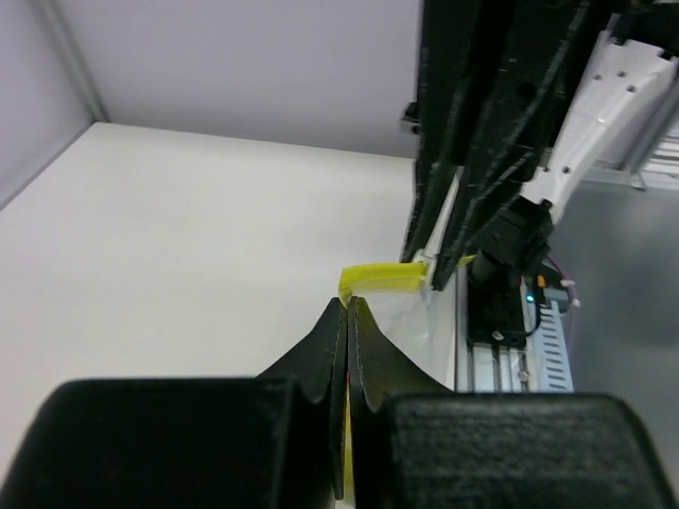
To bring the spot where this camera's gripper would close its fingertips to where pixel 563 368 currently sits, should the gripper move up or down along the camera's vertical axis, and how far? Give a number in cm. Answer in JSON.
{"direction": "down", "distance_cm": 11.3}

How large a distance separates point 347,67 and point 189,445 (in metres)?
0.73

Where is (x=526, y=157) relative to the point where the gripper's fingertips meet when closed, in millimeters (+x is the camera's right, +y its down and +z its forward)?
(84, -65, 42)

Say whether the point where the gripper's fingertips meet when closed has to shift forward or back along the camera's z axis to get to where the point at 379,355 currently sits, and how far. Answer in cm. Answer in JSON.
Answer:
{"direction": "back", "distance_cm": 5.8}

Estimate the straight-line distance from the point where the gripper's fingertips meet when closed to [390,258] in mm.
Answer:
442

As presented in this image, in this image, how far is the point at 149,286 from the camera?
54.7 centimetres

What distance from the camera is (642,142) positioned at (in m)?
0.69

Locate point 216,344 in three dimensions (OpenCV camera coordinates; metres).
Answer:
(-0.153, 0.106, 0.493)

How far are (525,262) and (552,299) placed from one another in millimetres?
131

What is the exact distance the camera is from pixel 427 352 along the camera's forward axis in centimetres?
49.0

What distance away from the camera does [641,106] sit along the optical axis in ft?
1.39

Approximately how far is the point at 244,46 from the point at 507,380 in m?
0.64

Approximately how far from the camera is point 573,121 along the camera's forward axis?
43.3cm

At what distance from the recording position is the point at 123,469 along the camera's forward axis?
0.099 ft

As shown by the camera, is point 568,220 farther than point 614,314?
Yes

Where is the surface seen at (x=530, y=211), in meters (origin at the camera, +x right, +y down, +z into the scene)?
(0.195, -0.046, 0.432)

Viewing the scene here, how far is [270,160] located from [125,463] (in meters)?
0.73

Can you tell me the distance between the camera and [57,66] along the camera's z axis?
73.9cm

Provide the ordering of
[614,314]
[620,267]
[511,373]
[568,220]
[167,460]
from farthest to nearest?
[568,220] → [620,267] → [614,314] → [511,373] → [167,460]

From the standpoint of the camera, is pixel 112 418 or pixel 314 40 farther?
pixel 314 40

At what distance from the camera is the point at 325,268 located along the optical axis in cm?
57.3

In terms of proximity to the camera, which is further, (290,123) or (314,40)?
(290,123)

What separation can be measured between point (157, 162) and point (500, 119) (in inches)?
27.38

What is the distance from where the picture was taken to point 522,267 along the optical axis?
1.494ft

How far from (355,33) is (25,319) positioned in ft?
2.00

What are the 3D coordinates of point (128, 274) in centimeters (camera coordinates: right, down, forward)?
(-29.4, 2.6, 56.0)

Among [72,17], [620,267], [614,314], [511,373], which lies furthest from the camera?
[72,17]
